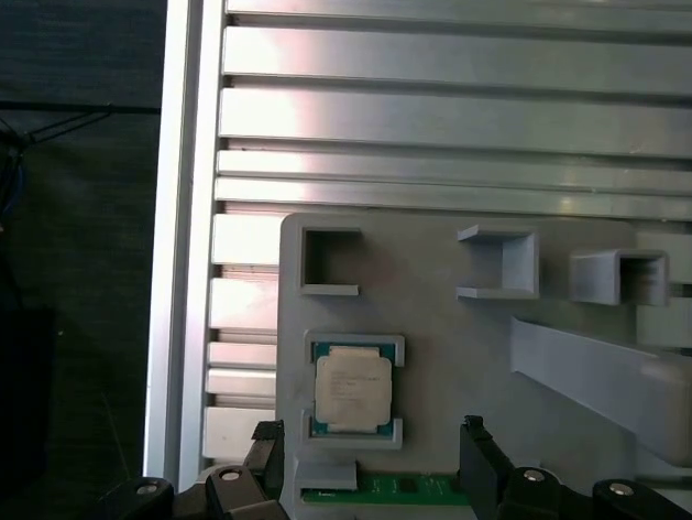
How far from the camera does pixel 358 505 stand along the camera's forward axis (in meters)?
0.26

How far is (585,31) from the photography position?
0.28 meters

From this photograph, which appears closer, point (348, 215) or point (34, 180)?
point (348, 215)

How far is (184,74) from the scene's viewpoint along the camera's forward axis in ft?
0.90

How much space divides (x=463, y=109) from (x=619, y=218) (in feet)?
0.39

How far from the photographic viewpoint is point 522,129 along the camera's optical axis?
0.900 feet

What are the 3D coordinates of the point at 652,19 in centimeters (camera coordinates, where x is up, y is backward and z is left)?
(15.3, -27.7, -19.6)

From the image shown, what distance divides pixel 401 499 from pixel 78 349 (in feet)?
3.77

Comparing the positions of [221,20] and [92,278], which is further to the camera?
[92,278]

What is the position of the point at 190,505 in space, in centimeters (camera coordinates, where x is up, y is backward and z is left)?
(-5.7, -10.1, 3.6)

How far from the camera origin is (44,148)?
1.15 m

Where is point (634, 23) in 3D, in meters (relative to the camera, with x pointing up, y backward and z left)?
(0.151, -0.277, -0.184)

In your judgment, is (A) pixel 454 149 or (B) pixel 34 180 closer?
(A) pixel 454 149

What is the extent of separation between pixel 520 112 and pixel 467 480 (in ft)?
0.74

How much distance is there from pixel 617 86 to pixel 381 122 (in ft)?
0.50

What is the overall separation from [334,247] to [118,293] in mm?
1047

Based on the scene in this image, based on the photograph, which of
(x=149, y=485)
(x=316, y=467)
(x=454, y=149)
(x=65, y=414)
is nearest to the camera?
(x=149, y=485)

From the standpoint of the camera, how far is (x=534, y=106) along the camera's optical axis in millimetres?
275

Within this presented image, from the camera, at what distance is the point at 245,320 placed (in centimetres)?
27.1

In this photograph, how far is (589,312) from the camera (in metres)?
0.26

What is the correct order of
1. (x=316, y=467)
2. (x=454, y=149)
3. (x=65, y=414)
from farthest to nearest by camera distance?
1. (x=65, y=414)
2. (x=454, y=149)
3. (x=316, y=467)

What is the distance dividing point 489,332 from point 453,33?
0.19 meters

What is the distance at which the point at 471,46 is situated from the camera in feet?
0.91
